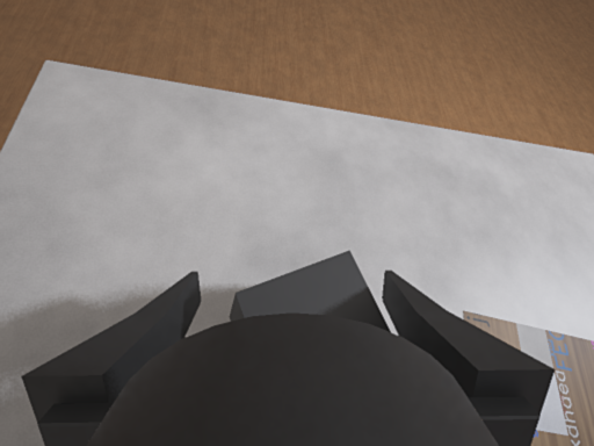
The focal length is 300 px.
> To line the tool tip up with the surface at (290, 123), do you move up or down in the image?
Up.
> My fingers vs the surface at (250, 96): how far apart, left to right? (in centimeters)
Left by 3.4 cm.
> Tell me the up/down offset of the surface at (250, 96) relative to the end effector's line of sight in the wrist image. (in centimeters)
Up by 9.6 cm.
> Robot, is the surface at (504, 268) under 10 cm from your finger tips? Answer yes or no.
No.
